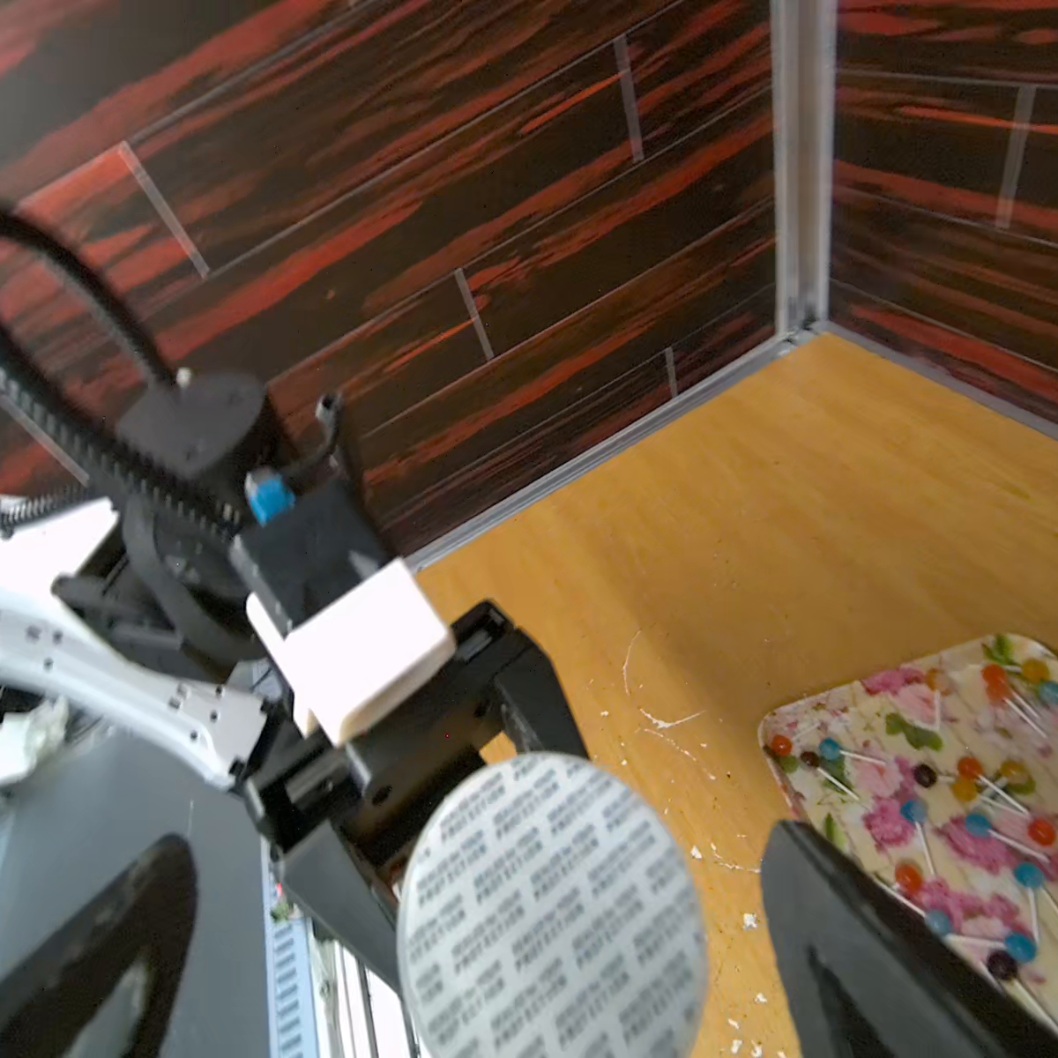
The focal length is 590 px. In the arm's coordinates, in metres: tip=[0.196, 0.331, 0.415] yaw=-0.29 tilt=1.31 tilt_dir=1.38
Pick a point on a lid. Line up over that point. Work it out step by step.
Lid: pixel (556, 915)
Spot straight below the gripper: (500, 891)
Offset right in the picture ~ 0.008 m
Offset up in the picture ~ -0.003 m
Picture right, in the arm's axes = (cos(yaw), sin(yaw)) = (cos(-0.29), sin(-0.29)) = (0.958, -0.286)
Picture up, in the arm's axes = (-sin(yaw), cos(yaw)) = (0.286, 0.958)
Move = offset right * picture right + offset up * picture up = 0.008 * (0.958, -0.286) + (-0.003) * (0.286, 0.958) = (0.007, -0.005) m
New position = tip + move = (0.196, 0.331) + (0.007, -0.005) = (0.203, 0.326) m
Length of the move = sqrt(0.007**2 + (-0.005)**2) = 0.009 m
Lined up before moving (within 0.02 m)? 0.009 < 0.02, so yes
